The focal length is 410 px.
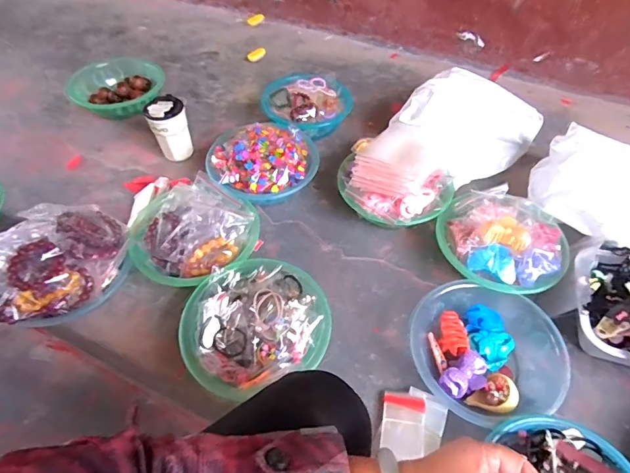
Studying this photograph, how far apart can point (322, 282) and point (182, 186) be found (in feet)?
1.198

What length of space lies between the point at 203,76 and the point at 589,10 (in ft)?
3.512

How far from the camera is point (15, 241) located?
718 mm

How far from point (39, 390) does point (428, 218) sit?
0.905 m

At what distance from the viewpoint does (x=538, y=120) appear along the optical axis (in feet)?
3.395

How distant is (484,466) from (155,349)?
1.900 ft

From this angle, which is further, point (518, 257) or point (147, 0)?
point (147, 0)

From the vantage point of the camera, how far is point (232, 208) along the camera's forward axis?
2.733ft

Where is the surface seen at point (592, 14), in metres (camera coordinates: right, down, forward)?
(0.713, -0.569, 1.044)

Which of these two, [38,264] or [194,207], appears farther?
[194,207]

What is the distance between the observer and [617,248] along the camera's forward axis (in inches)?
29.80

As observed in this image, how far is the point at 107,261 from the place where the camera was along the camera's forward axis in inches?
29.13

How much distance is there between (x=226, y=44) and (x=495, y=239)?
1.040 meters

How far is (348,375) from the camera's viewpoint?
0.693 metres

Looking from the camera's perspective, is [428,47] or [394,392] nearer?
[394,392]

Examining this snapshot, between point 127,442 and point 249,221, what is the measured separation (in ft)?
1.715

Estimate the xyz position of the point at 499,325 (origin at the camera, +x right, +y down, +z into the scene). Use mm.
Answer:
(316, 152, 699)

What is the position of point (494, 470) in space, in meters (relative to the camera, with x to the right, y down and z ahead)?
(0.142, 0.184, 0.322)

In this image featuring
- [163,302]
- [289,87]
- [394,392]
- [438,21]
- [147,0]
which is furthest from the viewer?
[147,0]

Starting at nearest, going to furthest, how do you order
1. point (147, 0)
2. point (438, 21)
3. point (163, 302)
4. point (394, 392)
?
1. point (394, 392)
2. point (163, 302)
3. point (438, 21)
4. point (147, 0)

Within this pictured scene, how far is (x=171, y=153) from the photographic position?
979mm

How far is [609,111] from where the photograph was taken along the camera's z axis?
1157 millimetres

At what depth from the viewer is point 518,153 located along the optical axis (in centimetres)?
101.3
